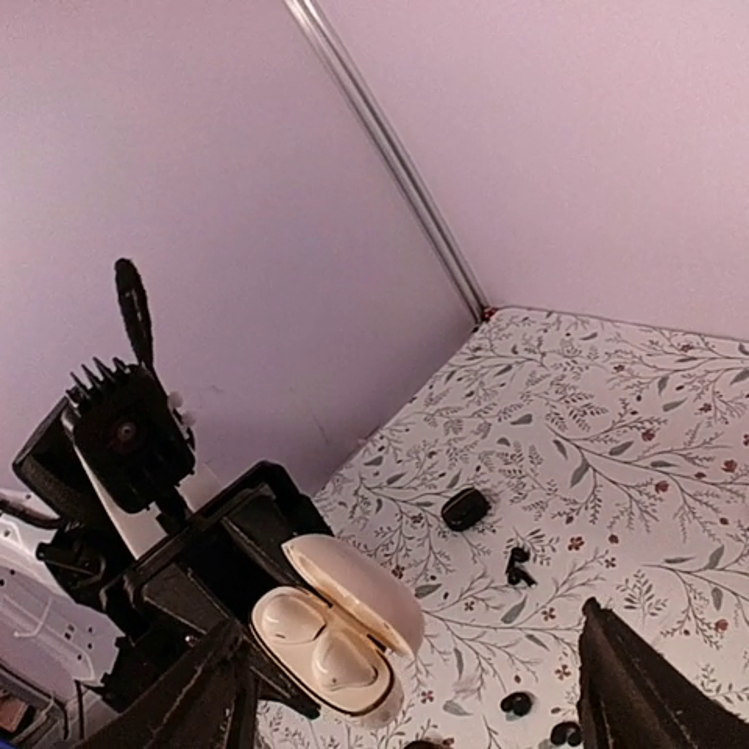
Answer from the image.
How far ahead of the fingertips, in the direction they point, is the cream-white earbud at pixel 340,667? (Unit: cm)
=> The cream-white earbud at pixel 340,667 is 1.9 cm ahead.
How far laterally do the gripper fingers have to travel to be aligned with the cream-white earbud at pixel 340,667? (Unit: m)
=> Roughly 0.019 m to the left for the cream-white earbud at pixel 340,667.
